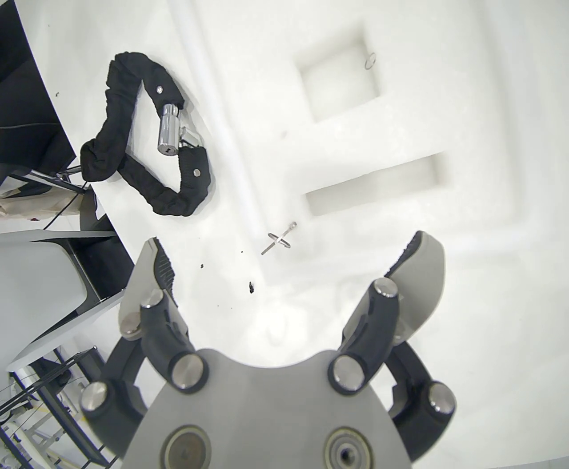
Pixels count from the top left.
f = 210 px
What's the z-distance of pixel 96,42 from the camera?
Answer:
approx. 0.246 m
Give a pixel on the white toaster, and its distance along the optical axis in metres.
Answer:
can't see any white toaster
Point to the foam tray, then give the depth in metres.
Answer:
449,93, 0.126 m
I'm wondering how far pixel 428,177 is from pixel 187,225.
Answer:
approx. 0.258 m
